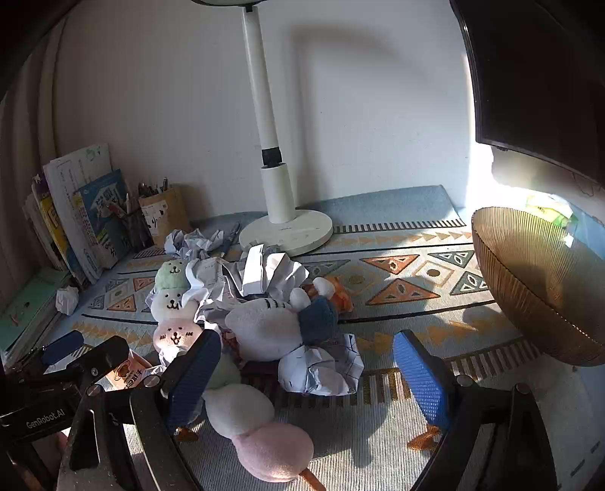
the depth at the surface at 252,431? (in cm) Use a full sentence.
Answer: In camera coordinates, the surface at 252,431 has a depth of 10.7 centimetres.
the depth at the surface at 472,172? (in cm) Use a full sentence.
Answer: In camera coordinates, the surface at 472,172 has a depth of 37.7 centimetres.
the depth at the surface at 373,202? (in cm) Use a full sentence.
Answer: In camera coordinates, the surface at 373,202 has a depth of 42.5 centimetres.
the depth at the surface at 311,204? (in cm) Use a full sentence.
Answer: In camera coordinates, the surface at 311,204 has a depth of 45.9 centimetres.
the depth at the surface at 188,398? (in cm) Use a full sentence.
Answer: In camera coordinates, the surface at 188,398 has a depth of 7.0 centimetres.
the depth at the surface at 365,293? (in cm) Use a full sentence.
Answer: In camera coordinates, the surface at 365,293 has a depth of 25.0 centimetres.
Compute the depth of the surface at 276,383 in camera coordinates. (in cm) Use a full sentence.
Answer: The camera sees the surface at 276,383 at a depth of 17.3 centimetres.
